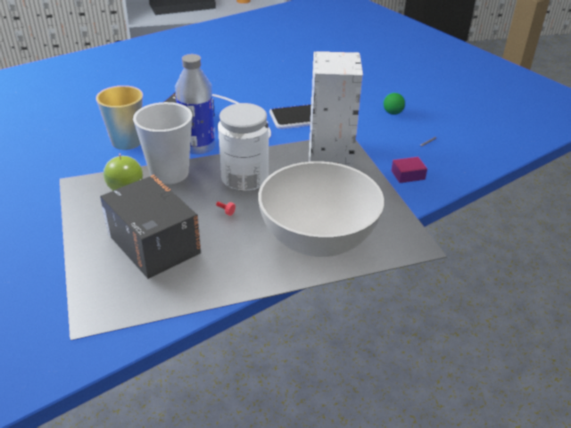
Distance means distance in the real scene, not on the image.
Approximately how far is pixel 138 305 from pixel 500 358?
1391 mm

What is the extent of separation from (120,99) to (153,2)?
3.892 ft

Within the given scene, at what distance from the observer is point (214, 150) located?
1090mm

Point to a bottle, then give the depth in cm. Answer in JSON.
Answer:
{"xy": [197, 103], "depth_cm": 101.8}

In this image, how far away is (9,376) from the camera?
70.7 cm

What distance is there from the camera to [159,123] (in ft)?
3.31

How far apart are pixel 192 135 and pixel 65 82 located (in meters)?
0.40

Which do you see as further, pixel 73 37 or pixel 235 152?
pixel 73 37

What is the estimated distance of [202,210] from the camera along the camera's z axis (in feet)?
3.12

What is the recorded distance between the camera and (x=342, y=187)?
0.93 meters

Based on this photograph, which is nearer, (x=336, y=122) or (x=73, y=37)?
(x=336, y=122)

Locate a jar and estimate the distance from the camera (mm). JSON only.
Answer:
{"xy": [244, 146], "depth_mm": 934}

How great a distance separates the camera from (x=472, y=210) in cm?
242.8

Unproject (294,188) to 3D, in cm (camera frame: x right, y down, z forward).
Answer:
(1.4, -3.8, 93.4)

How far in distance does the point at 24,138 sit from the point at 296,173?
0.52 m

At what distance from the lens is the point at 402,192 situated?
3.286 ft

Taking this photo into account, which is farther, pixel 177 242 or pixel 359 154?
pixel 359 154

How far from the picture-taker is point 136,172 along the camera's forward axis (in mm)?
958

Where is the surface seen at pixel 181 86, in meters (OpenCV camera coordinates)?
(-0.169, -0.207, 1.009)
